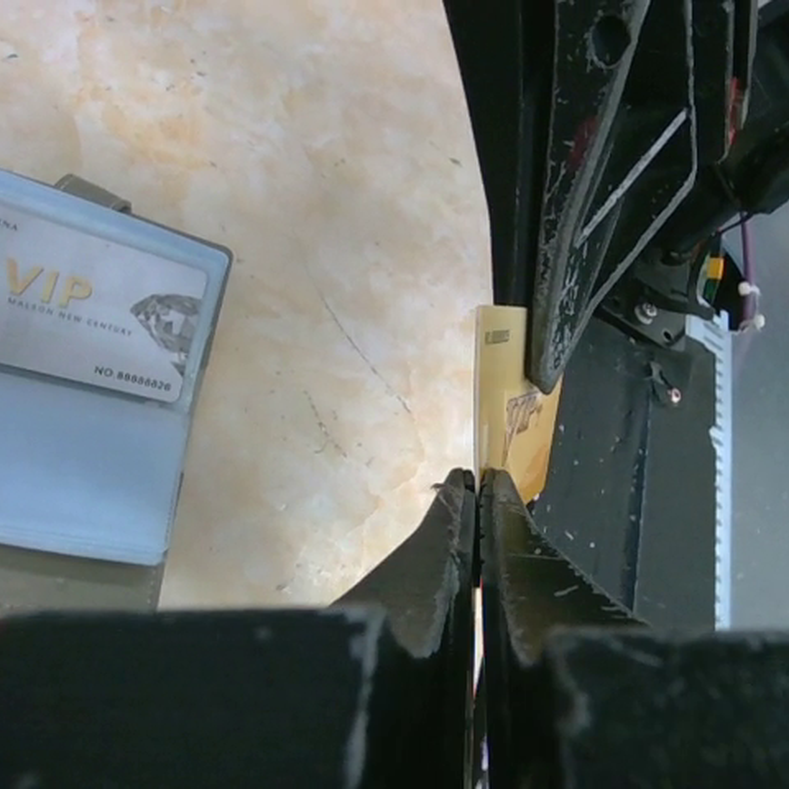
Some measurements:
(1) If this photo were mirrored side-to-side, on which side of centre would the gold card located at (516,411) be: right or left?
Solution: left
(2) After a horizontal flip of the image, would the gold card located at (516,411) sit on the left side of the silver-grey credit card located at (23,295)?
Solution: yes
(3) Which half of the photo could be discarded by mistake without losing the silver-grey credit card located at (23,295), left or right?
Solution: right
